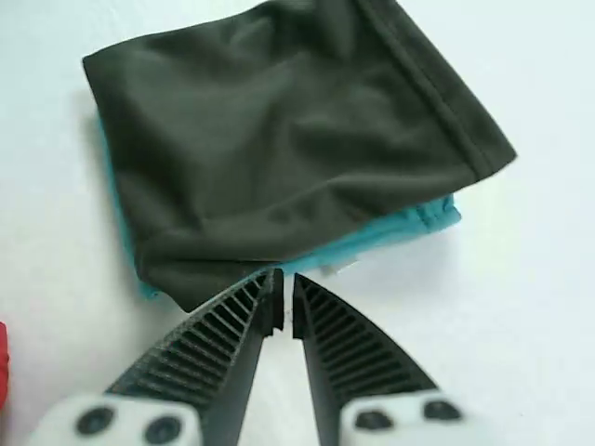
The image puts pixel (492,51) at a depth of 269 mm.
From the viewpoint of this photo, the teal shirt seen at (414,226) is 186 mm away.
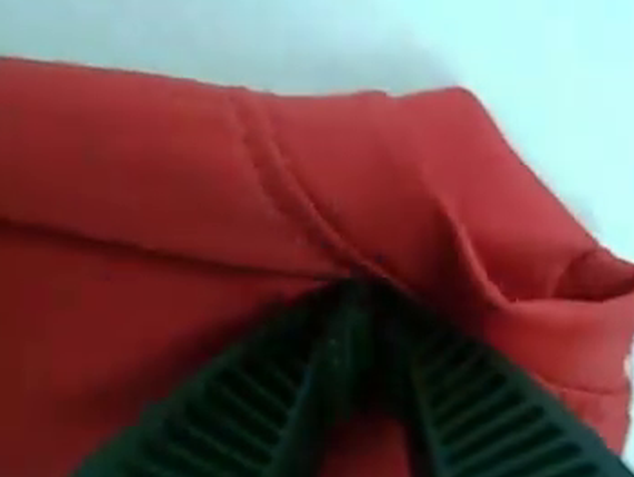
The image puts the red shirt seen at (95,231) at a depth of 122 mm.
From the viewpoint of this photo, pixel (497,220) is 116 mm away.
